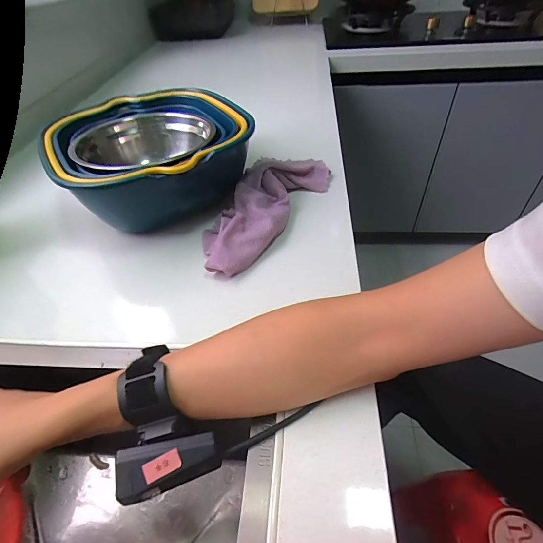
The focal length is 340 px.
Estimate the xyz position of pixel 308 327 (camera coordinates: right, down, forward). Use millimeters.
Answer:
(27, 40, 243)

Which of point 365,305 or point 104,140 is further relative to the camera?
point 104,140

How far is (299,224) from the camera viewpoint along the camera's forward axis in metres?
0.43

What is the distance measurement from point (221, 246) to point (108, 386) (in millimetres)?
171

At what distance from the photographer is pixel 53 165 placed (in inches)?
14.75

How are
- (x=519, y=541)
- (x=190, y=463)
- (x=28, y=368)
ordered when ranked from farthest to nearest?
(x=519, y=541)
(x=28, y=368)
(x=190, y=463)

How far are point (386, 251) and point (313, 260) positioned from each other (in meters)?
1.27

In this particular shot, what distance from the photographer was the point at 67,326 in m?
0.47

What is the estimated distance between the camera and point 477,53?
1.01 metres

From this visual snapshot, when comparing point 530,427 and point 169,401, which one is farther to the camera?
point 530,427

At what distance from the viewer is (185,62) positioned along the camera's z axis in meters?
1.31

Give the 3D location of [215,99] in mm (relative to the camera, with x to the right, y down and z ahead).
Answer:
(-79, -245, 483)

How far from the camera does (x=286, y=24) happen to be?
4.499 feet

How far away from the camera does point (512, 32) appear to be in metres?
1.15

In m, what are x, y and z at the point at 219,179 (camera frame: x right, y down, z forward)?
(-0.068, -0.121, 0.443)

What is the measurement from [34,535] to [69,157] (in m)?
0.44

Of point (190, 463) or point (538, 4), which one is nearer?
point (190, 463)

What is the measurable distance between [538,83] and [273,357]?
136.7 cm

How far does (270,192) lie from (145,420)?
0.986 ft

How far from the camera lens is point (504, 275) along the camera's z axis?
17.7cm

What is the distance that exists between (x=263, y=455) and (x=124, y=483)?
3.75 inches

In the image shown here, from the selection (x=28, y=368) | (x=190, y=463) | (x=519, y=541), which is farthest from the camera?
(x=519, y=541)

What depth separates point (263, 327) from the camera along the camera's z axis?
0.816 feet
